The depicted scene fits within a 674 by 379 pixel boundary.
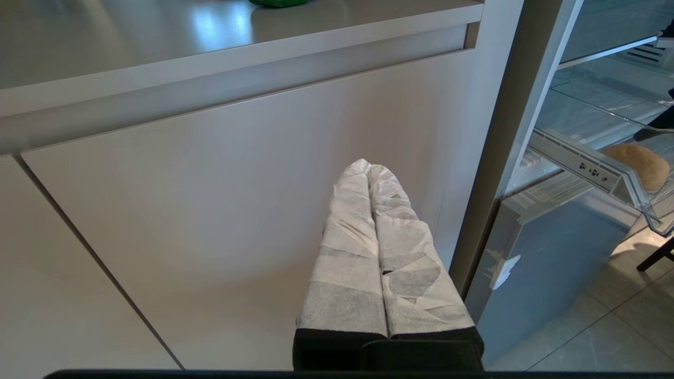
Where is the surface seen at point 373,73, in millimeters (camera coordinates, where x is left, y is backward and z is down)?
(-38, -371, -131)

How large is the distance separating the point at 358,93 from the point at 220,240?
224 mm

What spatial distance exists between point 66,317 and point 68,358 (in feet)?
0.206

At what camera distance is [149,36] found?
0.291 m

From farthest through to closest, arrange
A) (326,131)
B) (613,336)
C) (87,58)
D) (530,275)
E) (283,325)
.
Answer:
(613,336) > (530,275) > (283,325) > (326,131) > (87,58)

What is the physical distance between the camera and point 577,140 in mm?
660

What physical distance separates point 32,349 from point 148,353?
11.9 cm

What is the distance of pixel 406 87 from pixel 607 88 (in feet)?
1.875

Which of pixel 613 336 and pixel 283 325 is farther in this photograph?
pixel 613 336

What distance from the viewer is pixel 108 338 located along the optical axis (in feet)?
1.215

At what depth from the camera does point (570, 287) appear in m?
1.157

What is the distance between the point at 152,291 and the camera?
0.368 metres

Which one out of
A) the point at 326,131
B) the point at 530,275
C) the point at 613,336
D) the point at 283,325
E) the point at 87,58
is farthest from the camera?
the point at 613,336

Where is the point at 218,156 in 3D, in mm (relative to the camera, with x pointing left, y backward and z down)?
(113, -323, -35)

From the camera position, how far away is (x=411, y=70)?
0.399m

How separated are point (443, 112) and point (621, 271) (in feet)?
5.592

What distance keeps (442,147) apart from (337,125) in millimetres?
212

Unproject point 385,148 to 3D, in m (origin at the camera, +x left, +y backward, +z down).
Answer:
(-0.062, -0.447, -0.059)

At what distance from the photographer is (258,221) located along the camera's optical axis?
1.296 feet

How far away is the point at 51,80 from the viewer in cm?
23.7

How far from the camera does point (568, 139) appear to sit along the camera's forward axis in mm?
619

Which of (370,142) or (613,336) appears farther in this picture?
(613,336)
